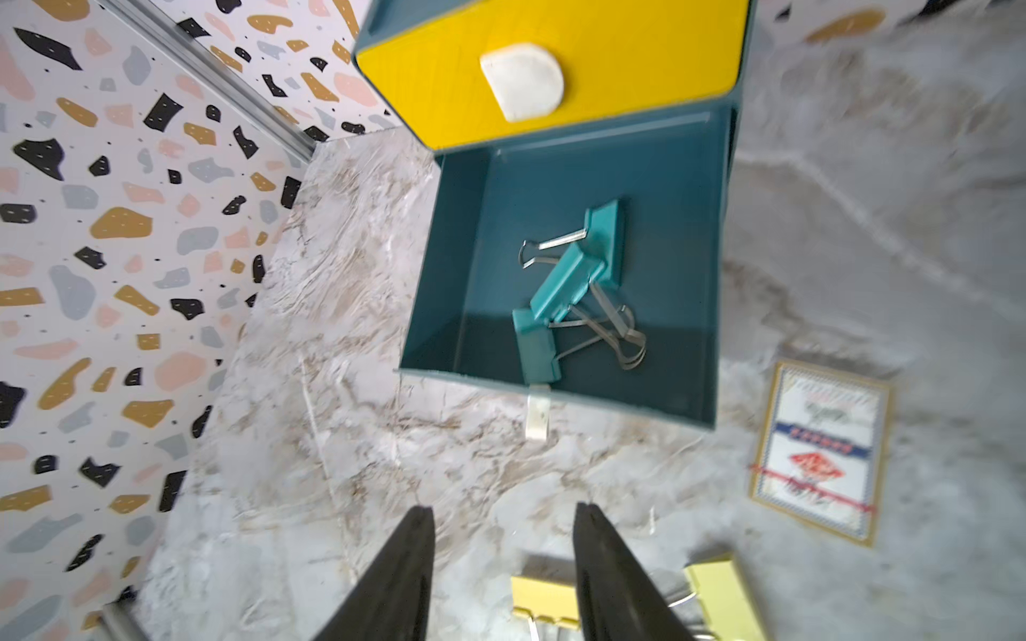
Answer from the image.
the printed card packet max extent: 0.088 m
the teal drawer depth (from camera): 0.238 m
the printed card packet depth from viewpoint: 0.217 m
